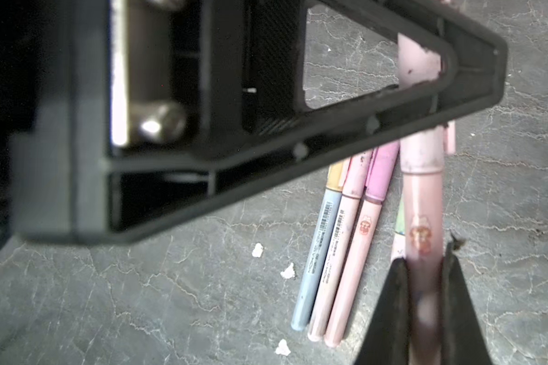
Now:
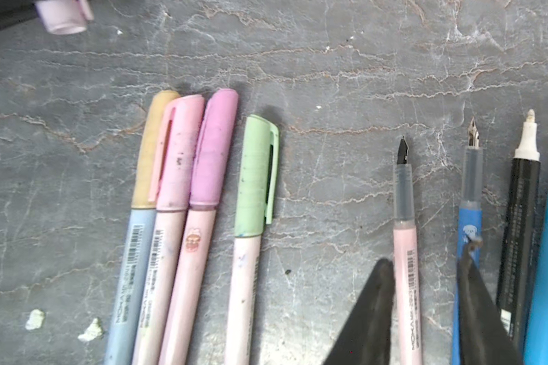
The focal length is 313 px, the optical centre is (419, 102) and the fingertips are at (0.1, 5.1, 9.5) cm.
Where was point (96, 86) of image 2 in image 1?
[310, 88]
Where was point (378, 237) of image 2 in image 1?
[515, 270]
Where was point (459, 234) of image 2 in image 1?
out of view
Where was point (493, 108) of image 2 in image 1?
out of view
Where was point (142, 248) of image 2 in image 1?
[329, 220]
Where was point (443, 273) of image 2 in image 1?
out of view
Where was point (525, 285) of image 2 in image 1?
out of view
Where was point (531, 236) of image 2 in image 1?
out of view
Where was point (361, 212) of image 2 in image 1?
[502, 240]
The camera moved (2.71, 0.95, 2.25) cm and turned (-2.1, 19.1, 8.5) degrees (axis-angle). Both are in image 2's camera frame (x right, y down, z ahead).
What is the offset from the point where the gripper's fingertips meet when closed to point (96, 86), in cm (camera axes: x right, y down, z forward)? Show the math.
In image 1: (310, 88)
Lens distortion: small
Without the rotation = (310, 88) rotated by (2.1, -19.1, -8.5) degrees = (170, 101)
Shift in x = 170 - 96 = 74 px
Pixels from centre = 170 - 419 = -249 px
Depth = (focal length × move right - pixels from centre × move ahead) / shift = (313 × 2.71 - (-249) × 2.25) / 74 = (848.23 - (-560.25)) / 74 = 1408.48 / 74 = 19.0 cm
Right of the camera = (x - centre x) × depth / focal length = (96 - 419) × 19.0 / 313 = -19.6 cm
Down from the camera = (y - centre y) × depth / focal length = (86 - 102) × 19.0 / 313 = -1.0 cm
Offset = (right, down, depth) - fingertips = (-19.6, -1.0, 19.0) - (0.1, 5.1, 9.5) = (-19.7, -6.1, 9.5) cm
If I closed now, would that point be between the fingertips? no
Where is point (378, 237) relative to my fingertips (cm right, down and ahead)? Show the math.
In image 1: (515, 270)
Lens distortion: small
Without the rotation = (515, 270) rotated by (2.1, -19.1, -8.5) degrees = (428, 240)
Shift in x = 428 - 378 = 50 px
Pixels from centre = 428 - 419 = 9 px
Depth = (focal length × move right - pixels from centre × move ahead) / shift = (313 × 2.71 - 9 × 2.25) / 50 = (848.23 - 20.25) / 50 = 827.98 / 50 = 16.6 cm
Right of the camera ≈ -2.2 cm
Down from the camera ≈ 6.7 cm
Offset = (right, down, depth) - fingertips = (-2.2, 6.7, 16.6) - (0.1, 5.1, 9.5) = (-2.3, 1.6, 7.1) cm
If I closed now, would that point be between the fingertips? no
